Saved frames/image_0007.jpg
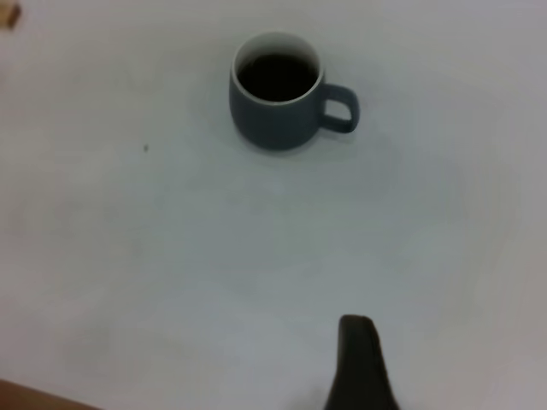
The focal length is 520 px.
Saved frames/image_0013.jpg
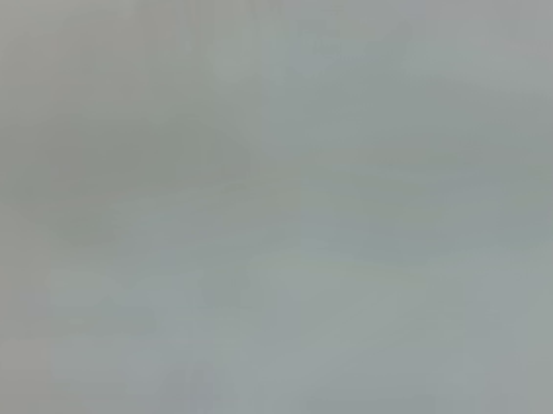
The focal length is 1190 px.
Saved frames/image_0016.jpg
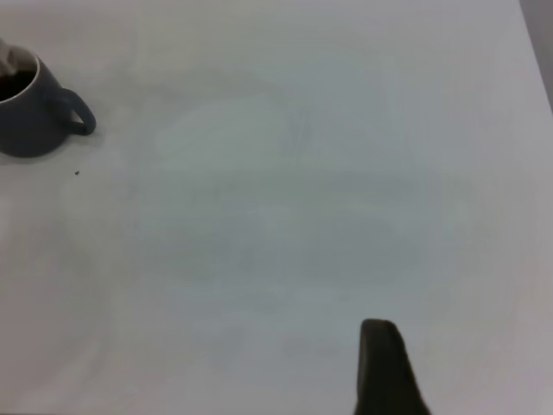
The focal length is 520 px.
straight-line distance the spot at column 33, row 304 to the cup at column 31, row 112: 7.2 in
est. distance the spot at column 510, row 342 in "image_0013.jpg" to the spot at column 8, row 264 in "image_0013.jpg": 8.0 in
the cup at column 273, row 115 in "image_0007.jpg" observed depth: 18.8 in
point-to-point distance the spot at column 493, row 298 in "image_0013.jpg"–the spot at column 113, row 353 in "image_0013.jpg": 6.0 in
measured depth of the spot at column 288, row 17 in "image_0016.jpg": 26.5 in
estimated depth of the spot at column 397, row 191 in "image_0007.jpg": 20.2 in
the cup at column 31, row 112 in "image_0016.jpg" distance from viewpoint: 20.3 in
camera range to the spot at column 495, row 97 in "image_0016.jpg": 24.0 in
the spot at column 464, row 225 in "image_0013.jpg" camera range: 19.0 in
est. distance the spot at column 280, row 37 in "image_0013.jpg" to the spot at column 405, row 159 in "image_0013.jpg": 3.0 in
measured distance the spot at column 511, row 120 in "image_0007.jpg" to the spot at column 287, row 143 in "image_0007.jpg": 9.3 in
